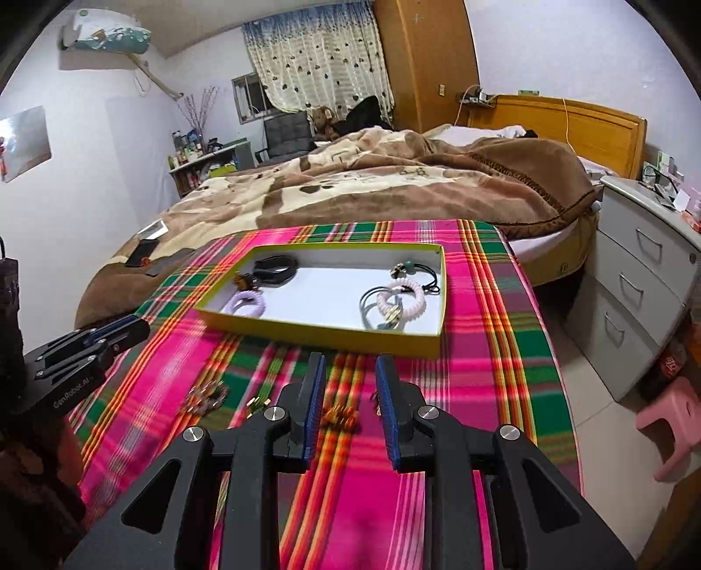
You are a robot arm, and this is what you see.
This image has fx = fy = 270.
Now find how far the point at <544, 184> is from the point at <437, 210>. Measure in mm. The distance is about 397 millimeters.
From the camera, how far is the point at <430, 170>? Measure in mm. I'd say 918 millimeters.
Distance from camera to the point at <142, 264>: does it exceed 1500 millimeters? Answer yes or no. No.
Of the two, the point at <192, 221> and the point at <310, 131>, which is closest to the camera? The point at <192, 221>, by the look of it.
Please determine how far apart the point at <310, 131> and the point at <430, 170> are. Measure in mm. It's about 1832 millimeters.
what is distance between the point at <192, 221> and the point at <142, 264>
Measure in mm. Estimated: 277 millimeters.
